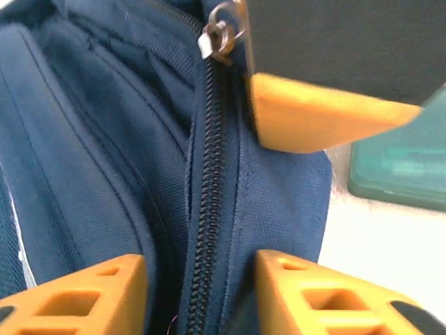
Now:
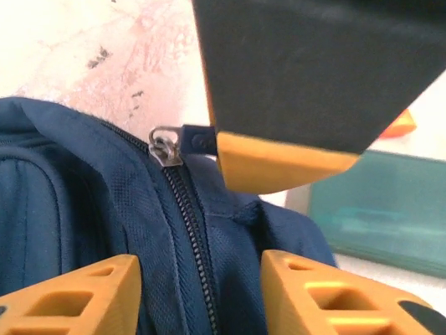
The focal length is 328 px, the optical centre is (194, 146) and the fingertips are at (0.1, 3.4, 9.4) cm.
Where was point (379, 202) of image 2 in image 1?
[437, 140]
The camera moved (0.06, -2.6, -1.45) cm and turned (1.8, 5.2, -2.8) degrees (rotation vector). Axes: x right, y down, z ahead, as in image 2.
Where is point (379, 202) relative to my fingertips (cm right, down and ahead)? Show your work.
In image 1: (437, 140)
Lens distortion: small
Corrected for the turn = (437, 140) rotated by (-1.8, -5.2, 2.8) degrees = (394, 161)
Disparity in y = 161 - 202 = -41 px
Pixels from centre = 161 - 146 = 15 px
Depth = (focal length · move down - pixels from centre · move ahead) / disparity = (328 · (-2.6) - 15 · (-1.45)) / (-41) = (-852.8 - (-21.75)) / (-41) = -831.05 / (-41) = 20.3 cm
Right of the camera ≈ 11.6 cm
Down from the camera ≈ 3.5 cm
Offset = (right, down, depth) - fingertips = (11.6, 3.5, 20.3) - (0.1, 3.4, 9.4) = (11.5, 0.1, 10.9) cm
Between the fingers? no
